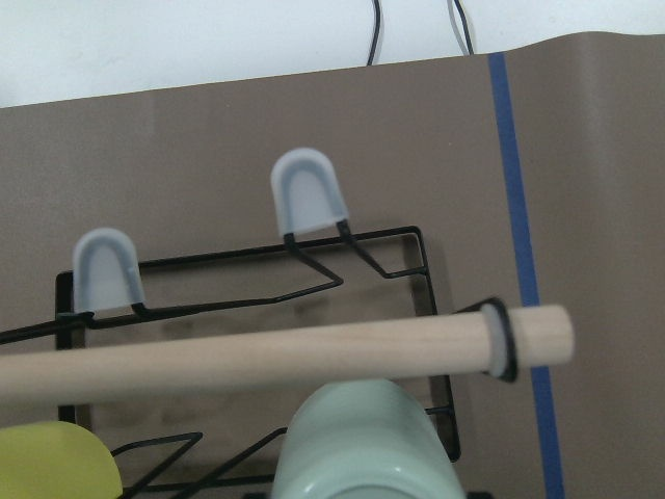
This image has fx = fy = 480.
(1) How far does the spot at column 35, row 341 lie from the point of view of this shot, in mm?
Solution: Roughly 320 millimeters from the viewpoint.
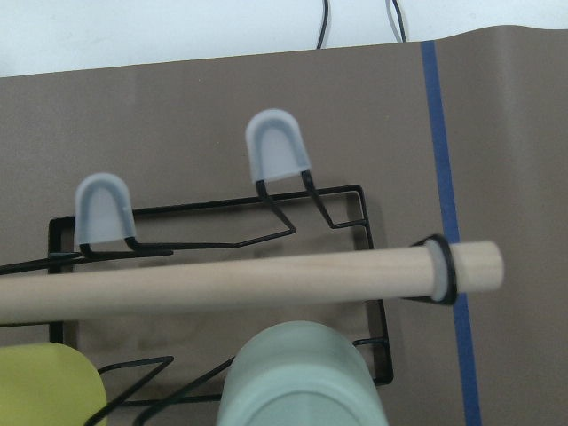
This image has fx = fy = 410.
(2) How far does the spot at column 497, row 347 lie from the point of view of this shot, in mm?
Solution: Roughly 274 millimeters from the viewpoint.
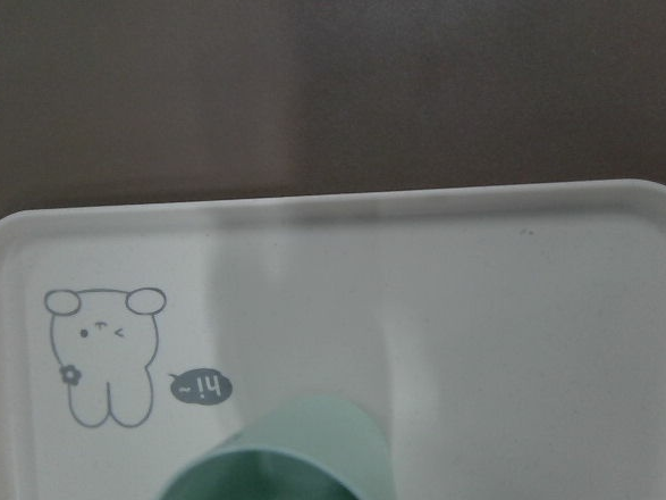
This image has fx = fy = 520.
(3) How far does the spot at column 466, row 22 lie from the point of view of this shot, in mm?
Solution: Roughly 212 millimeters from the viewpoint.
